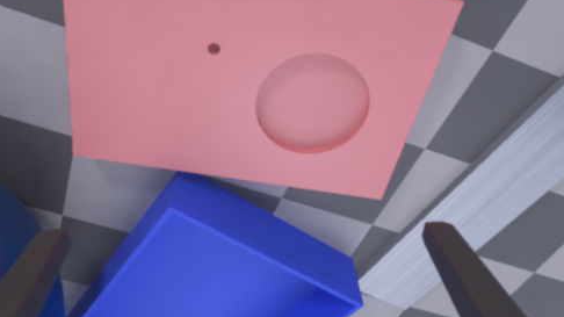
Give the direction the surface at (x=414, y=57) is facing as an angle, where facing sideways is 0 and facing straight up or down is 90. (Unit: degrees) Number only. 90
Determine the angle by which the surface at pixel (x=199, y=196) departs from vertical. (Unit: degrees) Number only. 0
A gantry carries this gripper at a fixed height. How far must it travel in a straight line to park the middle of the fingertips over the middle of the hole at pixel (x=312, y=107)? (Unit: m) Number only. 0.02
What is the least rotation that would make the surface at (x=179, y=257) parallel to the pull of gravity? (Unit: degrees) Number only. 90
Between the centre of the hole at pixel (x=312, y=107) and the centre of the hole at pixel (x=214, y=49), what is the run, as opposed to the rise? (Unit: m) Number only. 0.04
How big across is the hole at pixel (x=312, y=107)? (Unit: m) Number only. 0.04
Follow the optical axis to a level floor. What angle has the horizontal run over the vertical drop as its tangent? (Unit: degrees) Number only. 35
